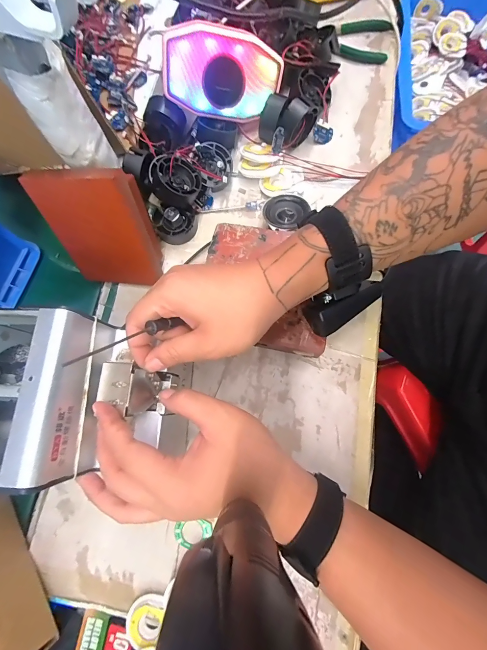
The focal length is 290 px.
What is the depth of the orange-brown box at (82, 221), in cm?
32.2
